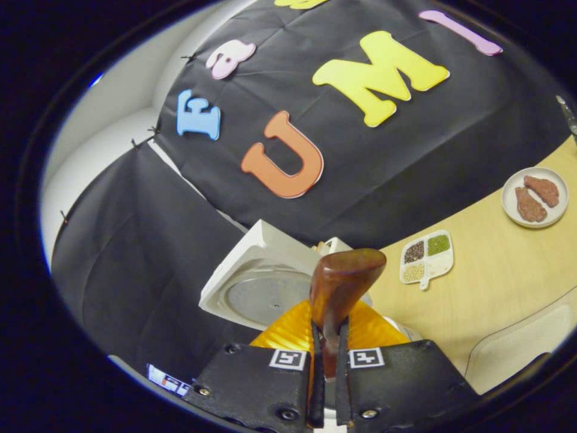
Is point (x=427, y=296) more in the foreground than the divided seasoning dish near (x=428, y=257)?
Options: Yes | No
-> Yes
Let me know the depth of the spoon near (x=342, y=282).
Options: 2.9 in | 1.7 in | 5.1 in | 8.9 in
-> 2.9 in
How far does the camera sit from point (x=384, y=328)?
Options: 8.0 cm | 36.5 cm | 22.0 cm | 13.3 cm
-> 8.0 cm
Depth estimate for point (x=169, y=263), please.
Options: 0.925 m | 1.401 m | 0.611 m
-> 0.925 m
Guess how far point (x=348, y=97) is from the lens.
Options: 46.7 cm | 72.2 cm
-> 46.7 cm
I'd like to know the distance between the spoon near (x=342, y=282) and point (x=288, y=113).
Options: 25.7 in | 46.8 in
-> 25.7 in
